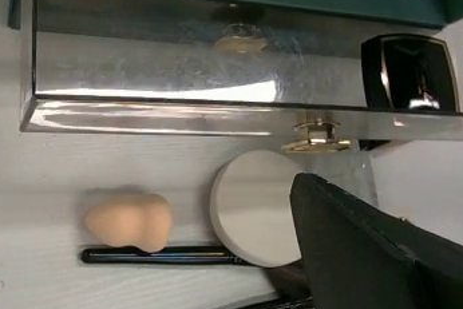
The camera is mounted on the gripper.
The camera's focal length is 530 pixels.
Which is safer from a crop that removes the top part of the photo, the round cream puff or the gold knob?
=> The round cream puff.
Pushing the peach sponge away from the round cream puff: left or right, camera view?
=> Left.
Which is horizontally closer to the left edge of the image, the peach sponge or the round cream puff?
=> The peach sponge.
